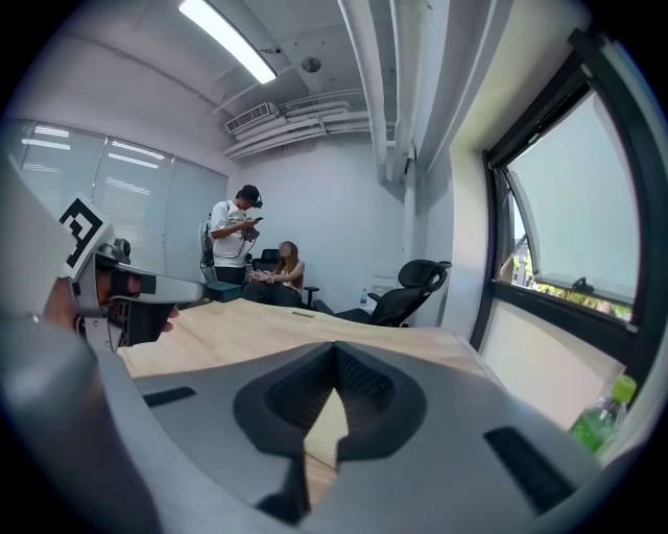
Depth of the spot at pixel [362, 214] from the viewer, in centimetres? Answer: Maybe 197.5 centimetres.
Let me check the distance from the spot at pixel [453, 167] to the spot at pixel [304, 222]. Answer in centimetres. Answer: About 188.9 centimetres.
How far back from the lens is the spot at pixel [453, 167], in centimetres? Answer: Somewhere near 74.3 centimetres.
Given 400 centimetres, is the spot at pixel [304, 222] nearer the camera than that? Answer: Yep.
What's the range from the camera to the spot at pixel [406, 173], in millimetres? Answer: The camera is 1454 millimetres from the spot at pixel [406, 173].
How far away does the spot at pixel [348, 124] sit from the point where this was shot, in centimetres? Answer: Somewhere near 164.3 centimetres.
